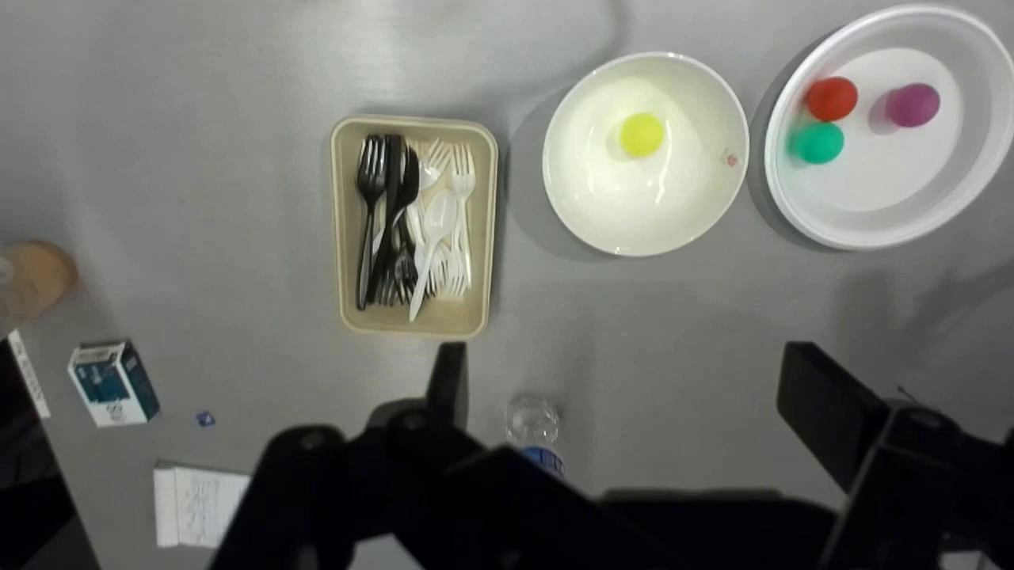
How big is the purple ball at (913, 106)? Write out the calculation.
Physical span ≈ 3.9 cm
Edge pixels: (913, 84), (913, 127)
Apparent span = 127 - 84 = 43 px
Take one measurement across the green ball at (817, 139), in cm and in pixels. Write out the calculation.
Physical span ≈ 3.8 cm
Edge pixels: (817, 123), (817, 164)
Apparent span = 164 - 123 = 41 px
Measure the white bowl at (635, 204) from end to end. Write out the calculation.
Physical span ≈ 17.8 cm
Edge pixels: (543, 154), (747, 154)
Apparent span = 747 - 543 = 204 px
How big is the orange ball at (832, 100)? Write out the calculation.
Physical span ≈ 3.8 cm
Edge pixels: (825, 79), (839, 119)
Apparent span = √((839 - 825)² + (119 - 79)²) = 42 px
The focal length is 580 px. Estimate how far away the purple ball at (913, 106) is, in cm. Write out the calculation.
Depth = focal length · physical span / apparent span = 580 · 3.9 / 43 = 52.6 cm
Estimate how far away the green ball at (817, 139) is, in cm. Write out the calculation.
Depth = focal length · physical span / apparent span = 580 · 3.8 / 41 = 53.8 cm
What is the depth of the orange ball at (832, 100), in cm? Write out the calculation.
Depth = focal length · physical span / apparent span = 580 · 3.8 / 42 = 52.5 cm
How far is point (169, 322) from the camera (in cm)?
65.3
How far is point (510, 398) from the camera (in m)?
0.694
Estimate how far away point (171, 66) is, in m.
0.546
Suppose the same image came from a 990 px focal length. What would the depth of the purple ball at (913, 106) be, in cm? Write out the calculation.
Depth = focal length · physical span / apparent span = 990 · 3.9 / 43 = 89.8 cm
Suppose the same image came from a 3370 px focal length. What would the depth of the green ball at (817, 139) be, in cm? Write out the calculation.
Depth = focal length · physical span / apparent span = 3370 · 3.8 / 41 = 312.3 cm
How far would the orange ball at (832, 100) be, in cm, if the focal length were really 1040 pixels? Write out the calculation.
Depth = focal length · physical span / apparent span = 1040 · 3.8 / 42 = 94.1 cm
